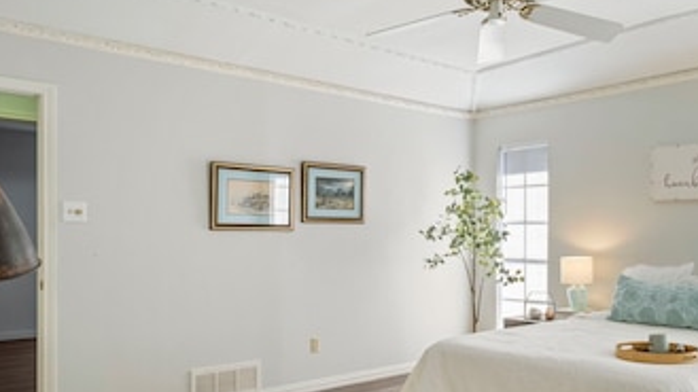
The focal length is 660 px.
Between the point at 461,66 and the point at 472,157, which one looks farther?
the point at 472,157

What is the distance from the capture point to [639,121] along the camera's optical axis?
4969mm

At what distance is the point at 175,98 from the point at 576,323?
10.1 ft

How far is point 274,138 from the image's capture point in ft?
17.1

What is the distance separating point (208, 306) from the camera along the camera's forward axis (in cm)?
483

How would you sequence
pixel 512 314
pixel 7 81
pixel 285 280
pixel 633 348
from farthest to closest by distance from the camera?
pixel 512 314
pixel 285 280
pixel 7 81
pixel 633 348

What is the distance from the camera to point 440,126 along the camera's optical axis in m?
6.22

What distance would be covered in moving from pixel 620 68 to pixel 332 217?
8.34ft

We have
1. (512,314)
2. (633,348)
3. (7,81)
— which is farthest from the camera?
(512,314)

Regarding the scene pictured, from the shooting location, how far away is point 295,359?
518cm

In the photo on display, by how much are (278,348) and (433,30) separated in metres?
2.60

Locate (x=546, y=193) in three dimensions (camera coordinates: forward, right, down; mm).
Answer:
(5782, 1788, -22)

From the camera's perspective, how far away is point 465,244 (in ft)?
19.7

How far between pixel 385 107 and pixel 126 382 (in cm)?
296

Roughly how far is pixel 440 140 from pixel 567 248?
1580 millimetres

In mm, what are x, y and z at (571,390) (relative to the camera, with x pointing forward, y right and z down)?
(2855, 1021, 895)

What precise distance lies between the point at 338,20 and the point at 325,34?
1.01 ft

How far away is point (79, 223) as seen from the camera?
438cm

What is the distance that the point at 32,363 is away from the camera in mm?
6977

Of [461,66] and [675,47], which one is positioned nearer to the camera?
[675,47]

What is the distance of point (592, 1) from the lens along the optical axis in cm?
379

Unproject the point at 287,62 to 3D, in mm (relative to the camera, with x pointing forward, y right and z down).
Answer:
(5069, -417, -967)

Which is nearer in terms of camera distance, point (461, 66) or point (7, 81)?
point (7, 81)
